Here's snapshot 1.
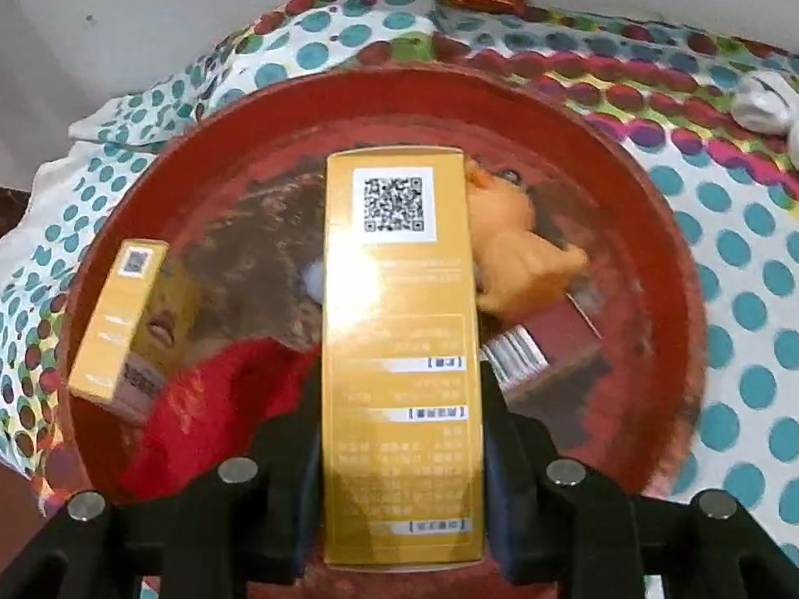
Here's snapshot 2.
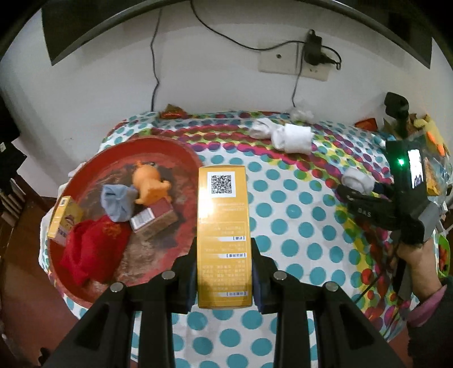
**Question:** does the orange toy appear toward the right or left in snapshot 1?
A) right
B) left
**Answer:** A)

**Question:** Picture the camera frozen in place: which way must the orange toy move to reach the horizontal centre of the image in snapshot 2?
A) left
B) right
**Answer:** B)

